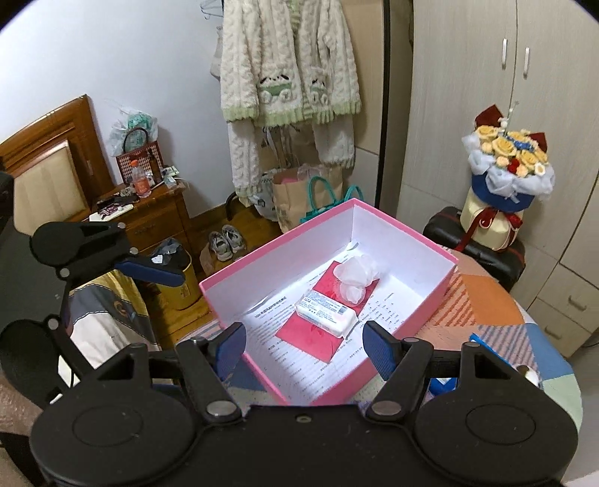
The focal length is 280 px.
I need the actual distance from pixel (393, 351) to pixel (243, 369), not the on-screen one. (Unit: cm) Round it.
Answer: Best guess: 32 cm.
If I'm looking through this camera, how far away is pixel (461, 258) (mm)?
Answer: It's about 525 mm away.
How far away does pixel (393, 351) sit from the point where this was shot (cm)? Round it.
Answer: About 10 cm.
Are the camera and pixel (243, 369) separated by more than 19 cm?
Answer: Yes
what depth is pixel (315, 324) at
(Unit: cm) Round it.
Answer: 41 cm.
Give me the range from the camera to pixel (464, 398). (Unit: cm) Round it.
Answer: 6 cm.
